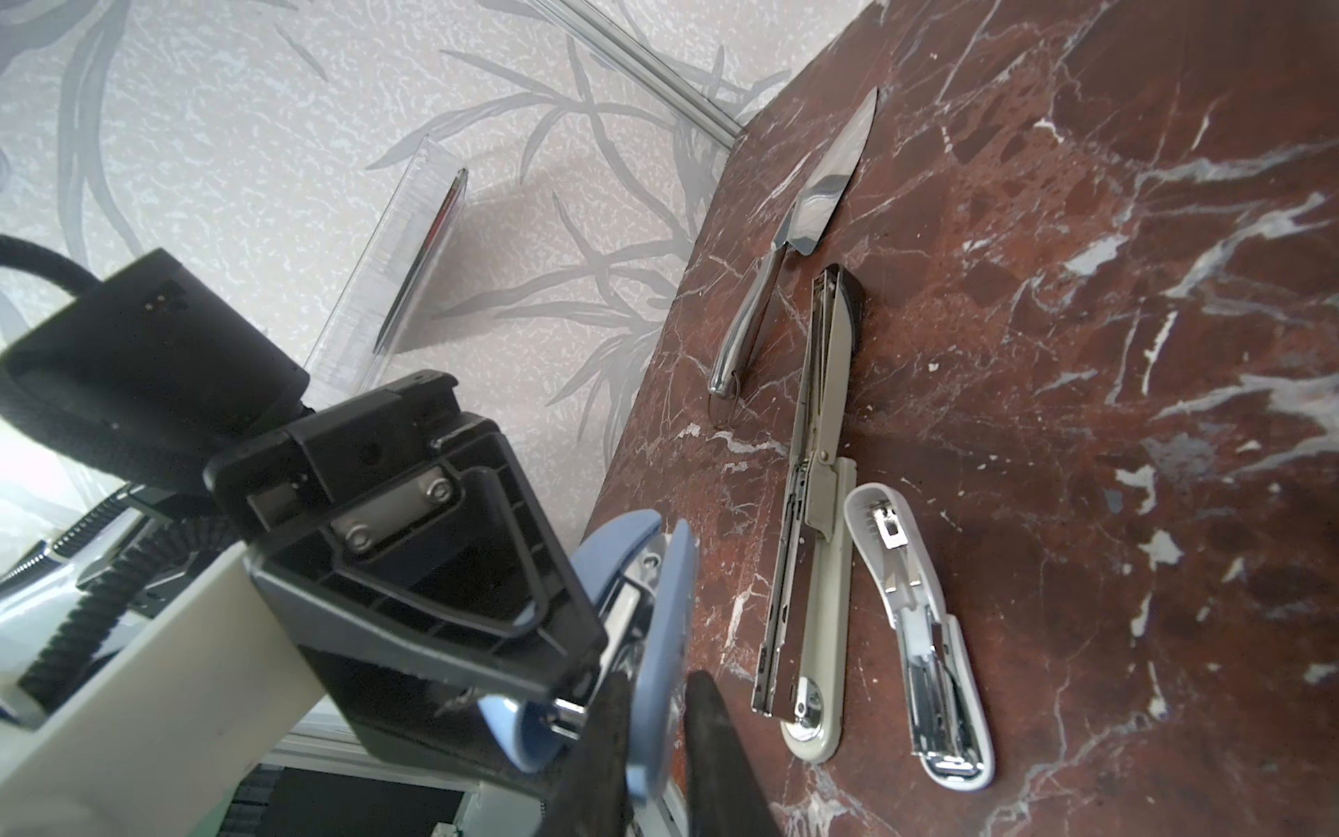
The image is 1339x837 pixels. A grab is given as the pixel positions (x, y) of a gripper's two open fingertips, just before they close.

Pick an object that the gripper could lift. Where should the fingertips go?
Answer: [[886, 638], [985, 622]]

